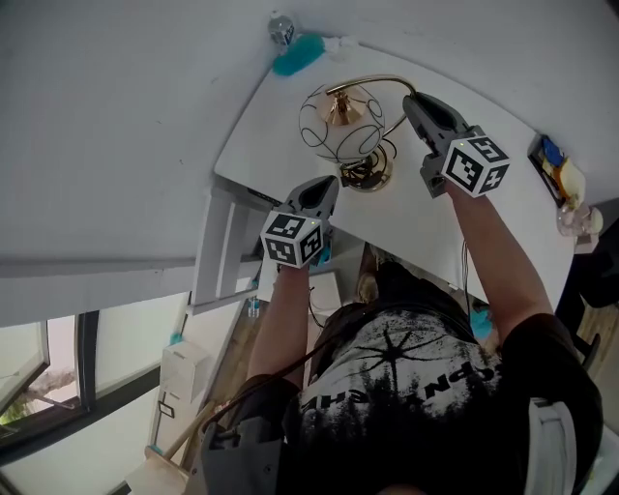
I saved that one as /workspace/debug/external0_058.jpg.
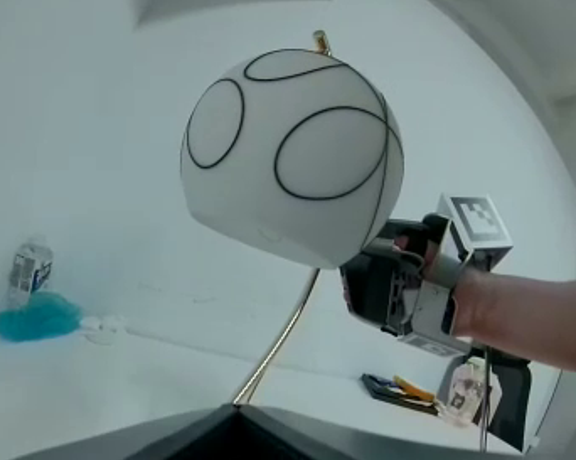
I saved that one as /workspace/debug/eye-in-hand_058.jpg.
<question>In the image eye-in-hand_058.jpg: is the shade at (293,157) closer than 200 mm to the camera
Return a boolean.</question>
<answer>true</answer>
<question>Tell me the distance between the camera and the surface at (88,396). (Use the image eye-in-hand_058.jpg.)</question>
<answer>Around 233 mm.</answer>
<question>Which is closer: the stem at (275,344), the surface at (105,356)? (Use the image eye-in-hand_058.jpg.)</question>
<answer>The surface at (105,356) is closest.</answer>
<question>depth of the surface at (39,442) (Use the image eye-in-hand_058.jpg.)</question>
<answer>Roughly 124 mm from the viewpoint.</answer>
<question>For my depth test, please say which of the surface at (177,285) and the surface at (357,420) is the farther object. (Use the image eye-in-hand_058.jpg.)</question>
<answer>The surface at (177,285) is further away.</answer>
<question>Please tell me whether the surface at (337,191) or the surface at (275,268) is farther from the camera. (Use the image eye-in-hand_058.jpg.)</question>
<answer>Farther: the surface at (275,268)</answer>
